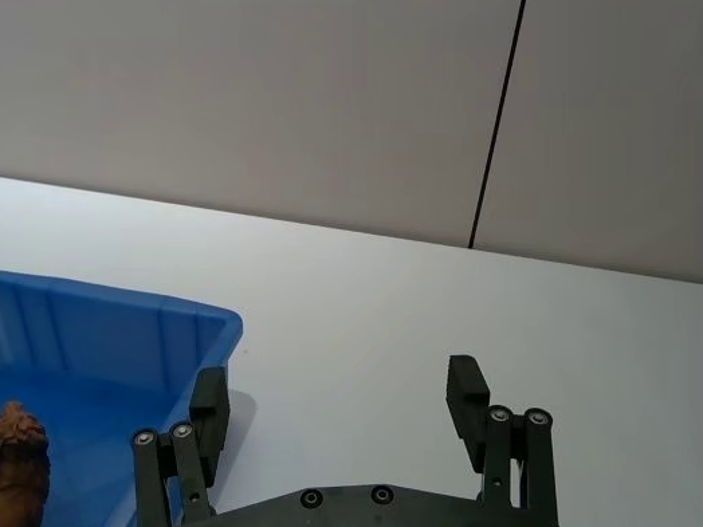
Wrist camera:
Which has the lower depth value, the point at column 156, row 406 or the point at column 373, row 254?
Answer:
point at column 156, row 406
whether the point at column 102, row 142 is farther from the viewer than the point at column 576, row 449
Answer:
yep
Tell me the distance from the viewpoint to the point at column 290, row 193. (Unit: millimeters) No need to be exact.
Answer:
571
